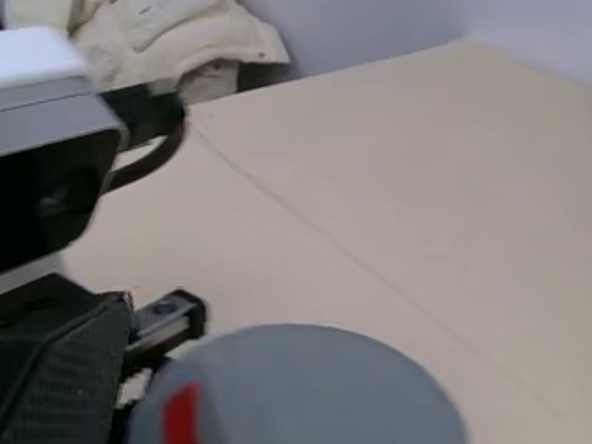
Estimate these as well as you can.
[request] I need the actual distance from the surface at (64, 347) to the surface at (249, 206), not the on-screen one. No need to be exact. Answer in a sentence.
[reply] The segment joining the surface at (64, 347) and the surface at (249, 206) has a length of 45cm.
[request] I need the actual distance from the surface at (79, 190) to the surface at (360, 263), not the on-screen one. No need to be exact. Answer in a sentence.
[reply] The segment joining the surface at (79, 190) and the surface at (360, 263) has a length of 32cm.
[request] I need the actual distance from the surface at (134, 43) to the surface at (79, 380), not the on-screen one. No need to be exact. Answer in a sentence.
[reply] The segment joining the surface at (134, 43) and the surface at (79, 380) has a length of 102cm.
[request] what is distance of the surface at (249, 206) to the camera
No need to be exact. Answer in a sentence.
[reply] The distance from the camera to the surface at (249, 206) comes out to 53cm.
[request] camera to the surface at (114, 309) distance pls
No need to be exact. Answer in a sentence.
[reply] The distance from the camera to the surface at (114, 309) comes out to 10cm.
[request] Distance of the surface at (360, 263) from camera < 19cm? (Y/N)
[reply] N
